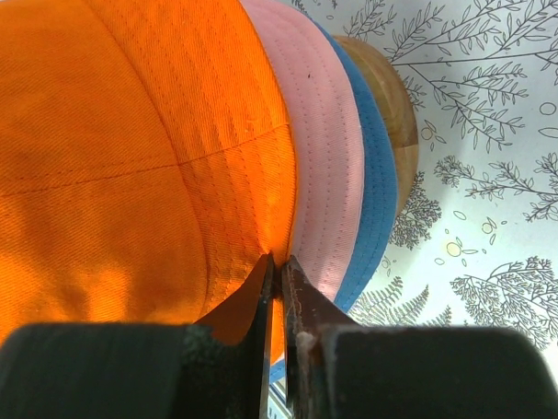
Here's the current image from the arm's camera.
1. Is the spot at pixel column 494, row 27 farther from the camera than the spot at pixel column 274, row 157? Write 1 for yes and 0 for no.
1
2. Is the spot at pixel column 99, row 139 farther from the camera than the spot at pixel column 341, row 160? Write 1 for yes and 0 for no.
0
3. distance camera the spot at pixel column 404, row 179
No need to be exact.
21 centimetres
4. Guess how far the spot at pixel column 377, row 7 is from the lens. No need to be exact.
22 centimetres
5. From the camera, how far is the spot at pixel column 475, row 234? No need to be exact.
21 centimetres
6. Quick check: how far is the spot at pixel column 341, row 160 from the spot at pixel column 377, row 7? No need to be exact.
14 centimetres
